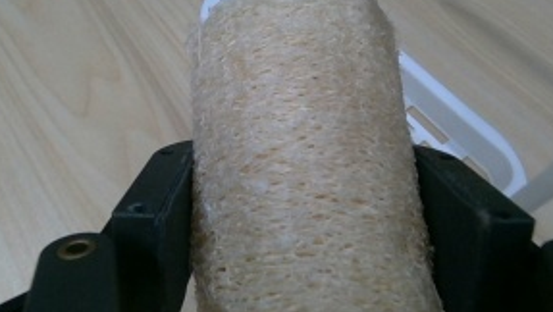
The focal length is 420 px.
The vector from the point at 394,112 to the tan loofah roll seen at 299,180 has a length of 2.6 cm.
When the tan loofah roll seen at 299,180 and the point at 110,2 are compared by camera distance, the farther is the point at 110,2.
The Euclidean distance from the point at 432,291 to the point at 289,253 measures 2.8 cm.
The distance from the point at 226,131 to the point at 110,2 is 17.7 cm.
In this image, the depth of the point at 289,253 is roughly 6.9 cm.
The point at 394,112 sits 8.4 cm from the camera.
